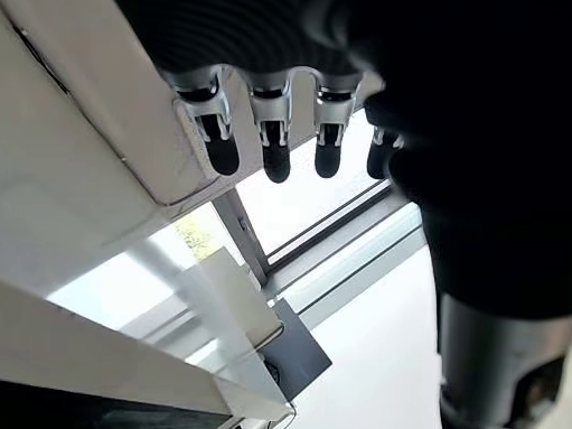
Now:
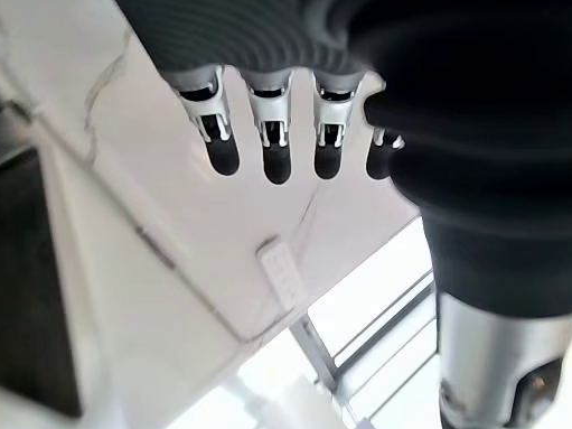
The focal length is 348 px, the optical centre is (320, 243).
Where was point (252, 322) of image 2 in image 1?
[170, 185]
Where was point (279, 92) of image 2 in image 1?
on the gripper
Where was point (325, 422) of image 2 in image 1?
[241, 292]
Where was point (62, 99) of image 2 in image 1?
out of view
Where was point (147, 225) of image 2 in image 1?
[29, 29]
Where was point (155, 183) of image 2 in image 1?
out of view
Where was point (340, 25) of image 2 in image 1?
on the gripper
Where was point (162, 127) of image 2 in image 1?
out of view
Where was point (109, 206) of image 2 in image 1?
out of view
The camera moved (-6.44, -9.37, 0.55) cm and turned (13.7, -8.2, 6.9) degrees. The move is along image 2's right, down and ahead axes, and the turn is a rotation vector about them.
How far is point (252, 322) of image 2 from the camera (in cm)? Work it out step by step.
Match in image 1: (170, 185)
Lens distortion: small
Without the rotation = (170, 185) rotated by (-13.7, 8.2, -6.9) degrees = (226, 284)
Parallax in y = 284 - 322 = -38 px
Pixels from centre = 284 - 243 = 41 px
Depth = (focal length × move down - pixels from centre × move ahead) / parallax = (348 × (-9.37) - 41 × 0.55) / (-38) = (-3260.76 - 22.55) / (-38) = -3283.31 / (-38) = 86.4 cm
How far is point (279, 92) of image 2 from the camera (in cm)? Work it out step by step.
Match in image 1: it moves with the camera, so can't triangulate
Depth by eye ≈ 12.7 cm
